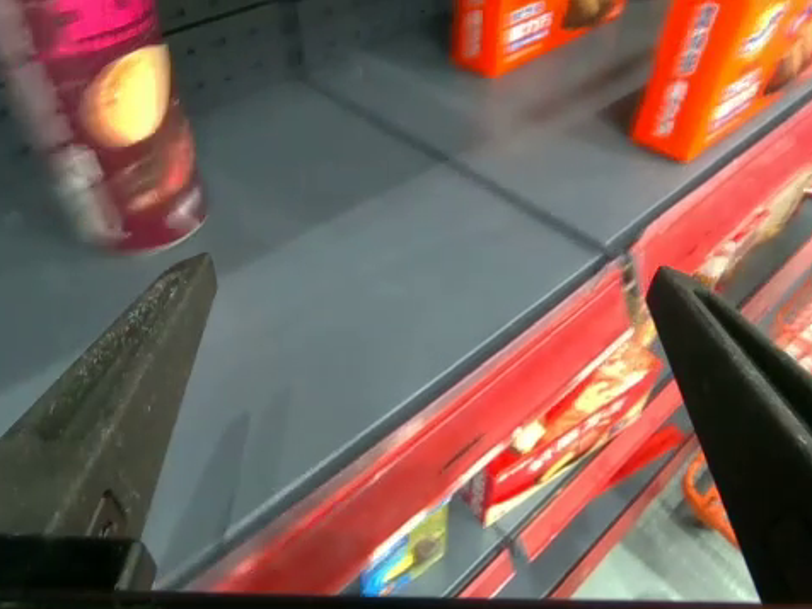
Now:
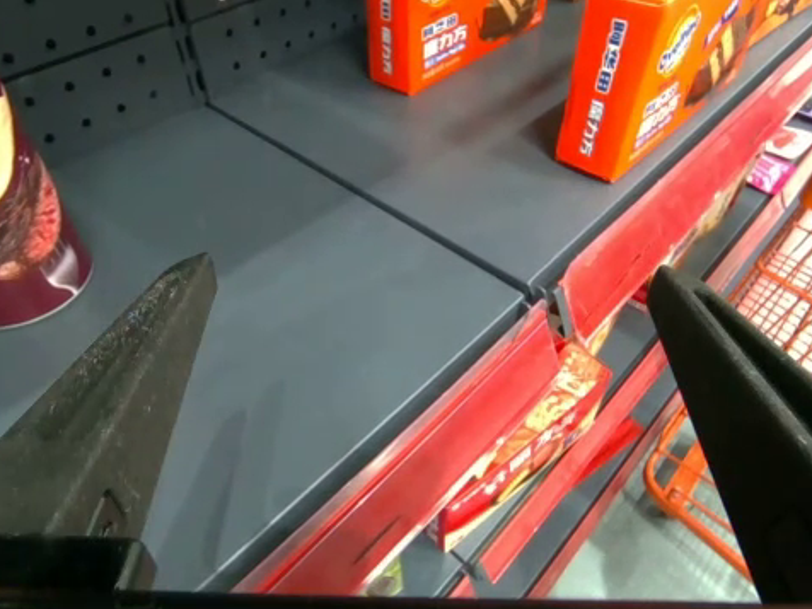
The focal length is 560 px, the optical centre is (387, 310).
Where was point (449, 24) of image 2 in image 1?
[536, 11]
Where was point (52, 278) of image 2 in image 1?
[182, 209]
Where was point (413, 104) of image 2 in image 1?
[495, 85]
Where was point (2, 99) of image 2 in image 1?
[164, 48]
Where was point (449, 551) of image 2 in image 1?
[490, 525]
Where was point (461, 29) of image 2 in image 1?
[546, 16]
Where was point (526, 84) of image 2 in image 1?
[605, 72]
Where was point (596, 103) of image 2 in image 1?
[679, 83]
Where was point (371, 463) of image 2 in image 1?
[462, 380]
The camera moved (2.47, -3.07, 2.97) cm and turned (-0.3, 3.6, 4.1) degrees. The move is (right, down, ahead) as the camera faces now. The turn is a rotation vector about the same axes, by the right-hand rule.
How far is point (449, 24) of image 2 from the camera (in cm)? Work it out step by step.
In image 1: (536, 11)
Lens distortion: small
Without the rotation = (536, 11) rotated by (0.3, -3.6, -4.1) degrees = (478, 3)
Shift in x = 478 - 449 = 29 px
Pixels from centre = 478 - 387 = 91 px
Depth = (focal length * move right - pixels from centre * move ahead) / shift = (560 * 2.47 - 91 * 2.97) / 29 = (1383.2 - 270.27) / 29 = 1112.93 / 29 = 38.4 cm
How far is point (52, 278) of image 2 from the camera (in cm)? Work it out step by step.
In image 1: (182, 209)
Lens distortion: small
Without the rotation = (182, 209) rotated by (0.3, -3.6, -4.1) degrees = (134, 220)
Shift in x = 134 - 52 = 82 px
Pixels from centre = 134 - 387 = -253 px
Depth = (focal length * move right - pixels from centre * move ahead) / shift = (560 * 2.47 - (-253) * 2.97) / 82 = (1383.2 - (-751.41)) / 82 = 2134.61 / 82 = 26.0 cm
